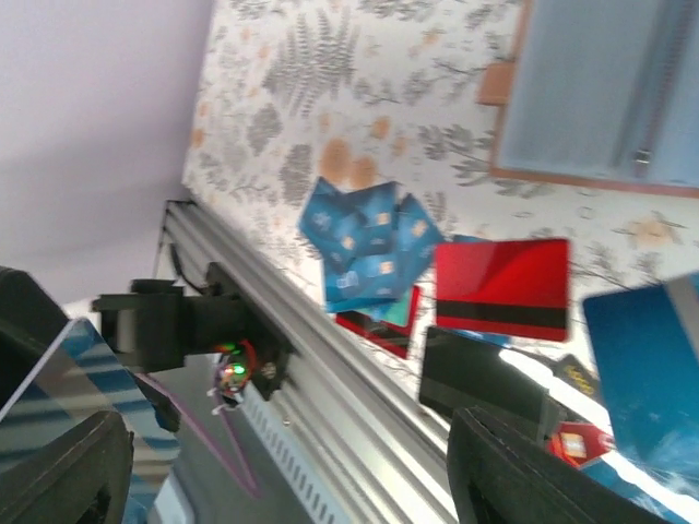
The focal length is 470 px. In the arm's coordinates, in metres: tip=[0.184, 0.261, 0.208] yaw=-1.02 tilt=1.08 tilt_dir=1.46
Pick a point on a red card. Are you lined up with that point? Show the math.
Red card: at (502, 278)
Where the gripper would land if lowered vertically: (678, 373)
Error right in the picture: about -0.078 m
Error up in the picture: about 0.048 m
Picture right, in the arm's axes = (cos(yaw), sin(yaw)) = (cos(-1.02), sin(-1.02)) = (0.523, -0.852)
Picture up, in the arm's axes = (-sin(yaw), cos(yaw)) = (0.852, 0.523)
Move = error right * picture right + error up * picture up = -0.078 * (0.523, -0.852) + 0.048 * (0.852, 0.523) = (0.000, 0.092) m
New position = tip + move = (0.184, 0.261) + (0.000, 0.092) = (0.184, 0.353) m
Length of the move = sqrt(0.000^2 + 0.092^2) = 0.092 m
Lined up (within 0.02 m)? 0.092 >= 0.02, so no
